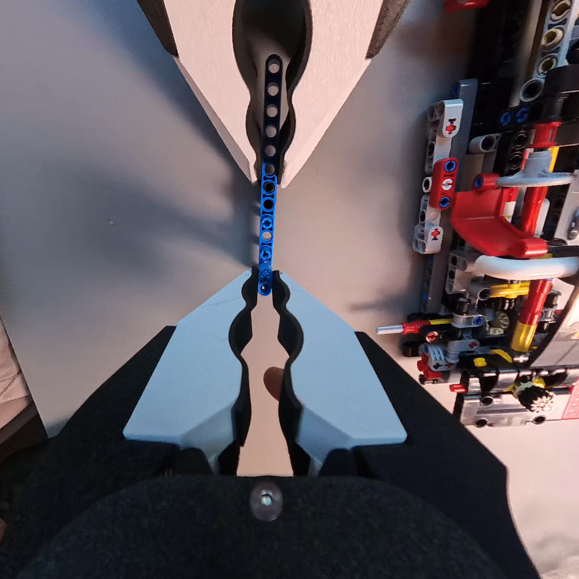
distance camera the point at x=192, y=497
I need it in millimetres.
Approximately 47 millimetres.
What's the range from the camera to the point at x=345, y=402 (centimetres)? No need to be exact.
About 7 centimetres.
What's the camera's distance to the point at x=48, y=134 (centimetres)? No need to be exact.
14 centimetres from the camera.
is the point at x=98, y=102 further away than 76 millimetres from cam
yes
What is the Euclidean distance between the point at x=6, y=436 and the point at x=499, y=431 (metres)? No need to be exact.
Close to 0.41 metres.
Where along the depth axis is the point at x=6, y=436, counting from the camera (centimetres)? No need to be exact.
Roughly 22 centimetres.
